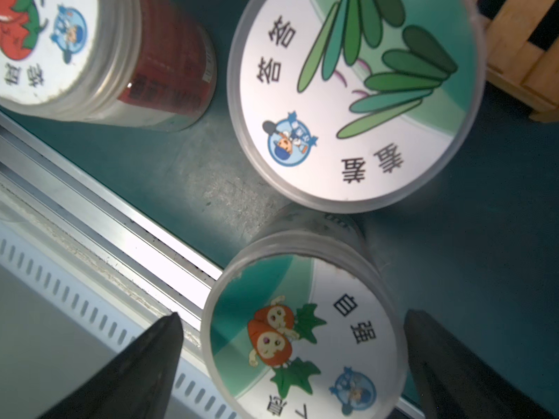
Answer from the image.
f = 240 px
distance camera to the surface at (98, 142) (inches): 8
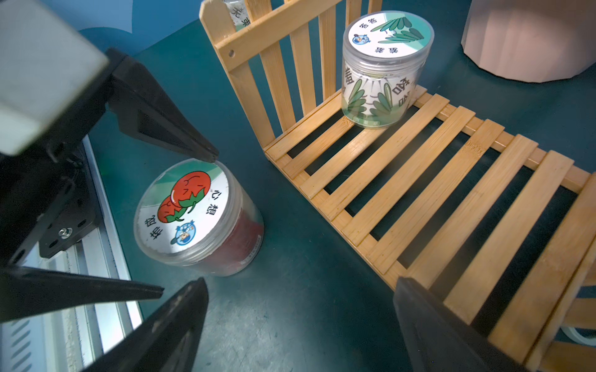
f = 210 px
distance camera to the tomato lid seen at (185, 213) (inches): 6
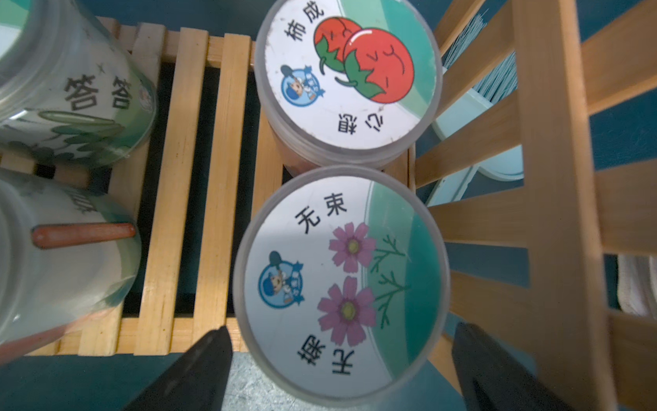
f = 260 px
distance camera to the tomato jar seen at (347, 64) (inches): 4
